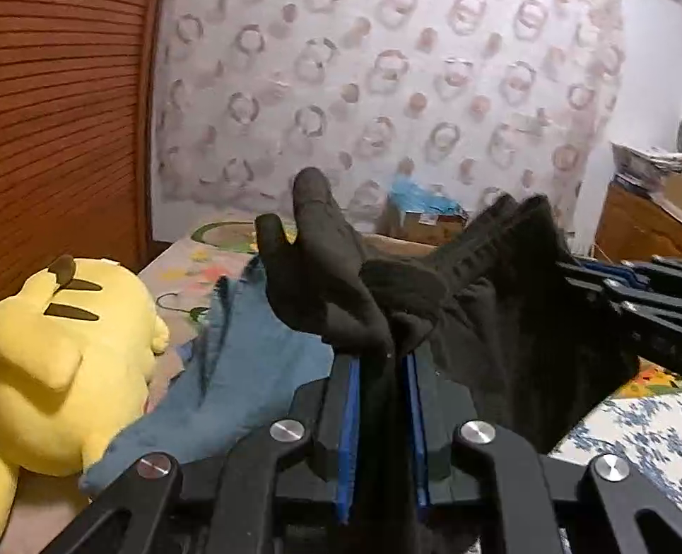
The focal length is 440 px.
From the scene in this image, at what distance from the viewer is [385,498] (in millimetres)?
97

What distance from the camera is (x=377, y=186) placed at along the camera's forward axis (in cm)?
204.9

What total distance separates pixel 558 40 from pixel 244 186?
170.5cm

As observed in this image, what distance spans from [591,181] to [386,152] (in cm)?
112.2

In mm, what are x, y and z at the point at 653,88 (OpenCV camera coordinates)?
(1670, -998, 1757)

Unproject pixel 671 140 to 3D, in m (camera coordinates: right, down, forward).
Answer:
(1.853, -0.747, 1.864)

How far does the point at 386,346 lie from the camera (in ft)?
0.33

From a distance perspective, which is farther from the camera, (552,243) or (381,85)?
(381,85)

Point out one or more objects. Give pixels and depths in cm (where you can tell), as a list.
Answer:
- blue-flowered sheet (663, 439): 34.7 cm
- wooden cabinet (663, 228): 160.0 cm
- yellow plush toy (61, 369): 39.7 cm
- black pants (507, 334)

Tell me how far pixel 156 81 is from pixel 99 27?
49.98 inches

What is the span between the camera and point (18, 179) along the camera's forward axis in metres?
0.59

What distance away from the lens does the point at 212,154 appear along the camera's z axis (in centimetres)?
199.9

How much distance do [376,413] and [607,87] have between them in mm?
2356

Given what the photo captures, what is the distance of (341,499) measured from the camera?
69 mm

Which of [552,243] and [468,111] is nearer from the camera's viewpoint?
[552,243]

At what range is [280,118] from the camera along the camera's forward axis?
1919 millimetres

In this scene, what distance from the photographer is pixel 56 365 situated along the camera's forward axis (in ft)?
1.29

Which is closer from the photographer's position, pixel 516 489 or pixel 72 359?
pixel 516 489
